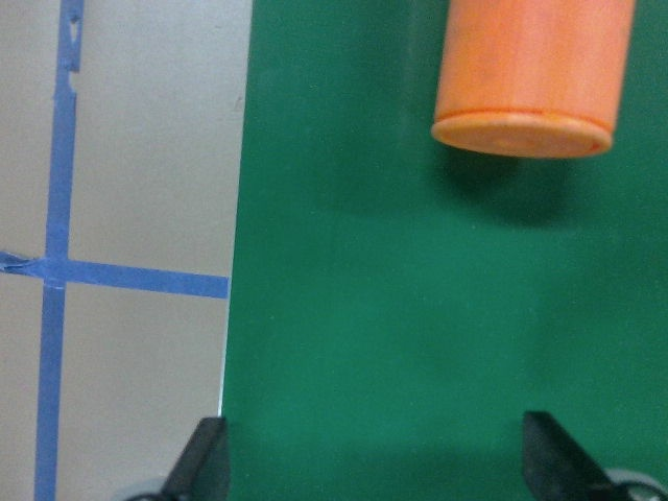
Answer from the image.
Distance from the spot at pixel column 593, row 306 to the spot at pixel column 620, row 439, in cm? I'd say 4.5 cm.
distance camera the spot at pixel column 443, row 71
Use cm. 13.0 cm, roughly.
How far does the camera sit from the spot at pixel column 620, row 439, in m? It's 0.157 m away.
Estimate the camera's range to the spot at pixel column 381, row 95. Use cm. About 14.7 cm.
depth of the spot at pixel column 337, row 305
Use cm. About 15.2 cm from the camera.
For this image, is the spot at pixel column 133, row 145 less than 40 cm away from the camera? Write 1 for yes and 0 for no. 1
